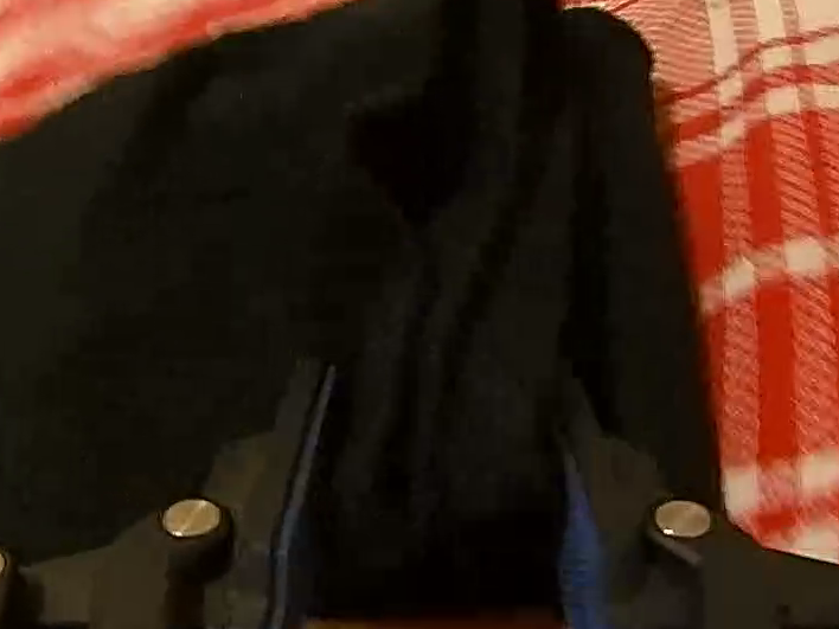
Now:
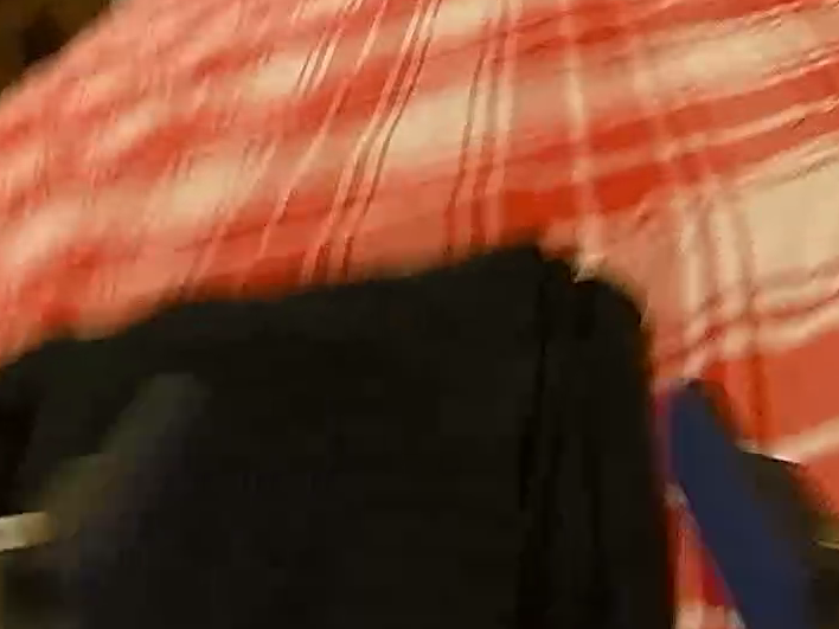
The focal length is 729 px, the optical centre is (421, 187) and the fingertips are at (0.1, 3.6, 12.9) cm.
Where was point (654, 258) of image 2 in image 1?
[673, 11]
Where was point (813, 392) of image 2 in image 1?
out of view
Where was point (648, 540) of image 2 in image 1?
[676, 361]
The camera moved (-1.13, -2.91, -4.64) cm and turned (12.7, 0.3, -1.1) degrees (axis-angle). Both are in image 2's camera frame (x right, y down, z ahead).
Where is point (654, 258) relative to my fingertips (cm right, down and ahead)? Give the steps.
In image 1: (673, 11)
Lens distortion: too large to triangulate
Depth ≈ 23.6 cm
Right of the camera ≈ 7.9 cm
Down from the camera ≈ 2.4 cm
Offset = (right, down, depth) − fingertips = (7.9, 2.4, 23.6) − (0.1, 3.6, 12.9) = (7.8, -1.2, 10.7) cm
Is that point where the fingertips would close? no
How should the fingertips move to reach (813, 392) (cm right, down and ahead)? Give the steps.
In image 1: out of view, so can't triangulate
Depth ≈ 16.1 cm
Right of the camera ≈ 10.0 cm
Down from the camera ≈ 5.2 cm
Offset = (right, down, depth) − fingertips = (10.0, 5.2, 16.1) − (0.1, 3.6, 12.9) = (9.9, 1.6, 3.2) cm
Is that point where the fingertips would close? no
